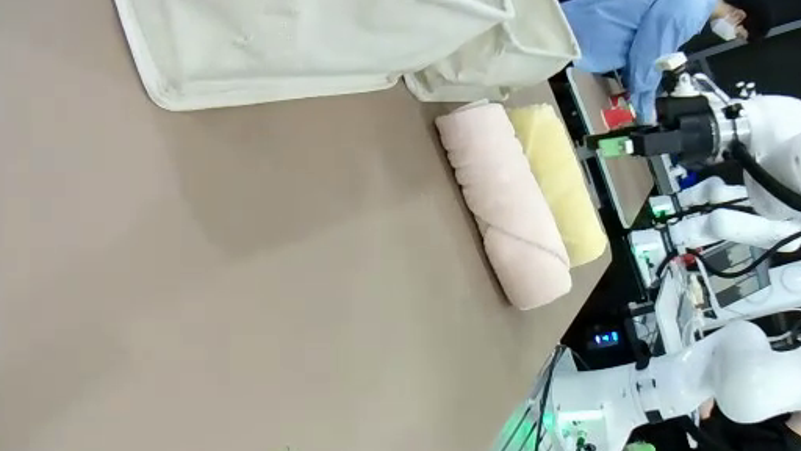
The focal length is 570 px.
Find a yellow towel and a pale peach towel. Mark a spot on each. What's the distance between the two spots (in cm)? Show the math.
Yellow towel: pixel (540, 129), depth ≈ 67.2 cm
Pale peach towel: pixel (526, 251), depth ≈ 55.3 cm
Difference across the image ≈ 16.8 cm
Depth difference = 67.2 − 55.3 = 11.9 cm
Distance = √(difference across the image² + depth difference²) = √(16.8² + 11.9²) = 20.6 cm
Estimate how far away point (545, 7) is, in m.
0.691
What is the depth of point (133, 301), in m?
0.239
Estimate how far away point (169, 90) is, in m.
0.273
